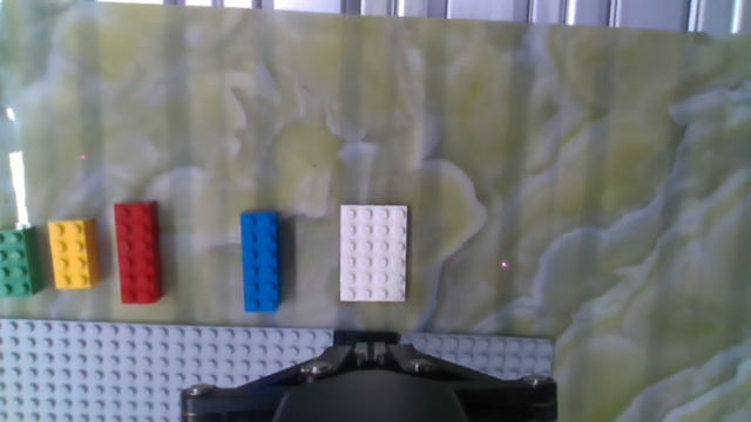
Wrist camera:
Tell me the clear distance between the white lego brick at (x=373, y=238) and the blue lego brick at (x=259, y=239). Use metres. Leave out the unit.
0.030
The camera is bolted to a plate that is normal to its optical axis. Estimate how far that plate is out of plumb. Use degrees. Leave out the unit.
80
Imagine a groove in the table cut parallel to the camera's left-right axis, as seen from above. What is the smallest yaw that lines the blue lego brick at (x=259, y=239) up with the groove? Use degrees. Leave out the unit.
89
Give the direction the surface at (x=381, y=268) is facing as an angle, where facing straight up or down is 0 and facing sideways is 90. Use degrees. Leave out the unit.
2
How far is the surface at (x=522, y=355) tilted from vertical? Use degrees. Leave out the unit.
88
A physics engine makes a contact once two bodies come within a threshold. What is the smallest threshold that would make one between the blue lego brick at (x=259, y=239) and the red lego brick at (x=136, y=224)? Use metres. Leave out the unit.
0.039
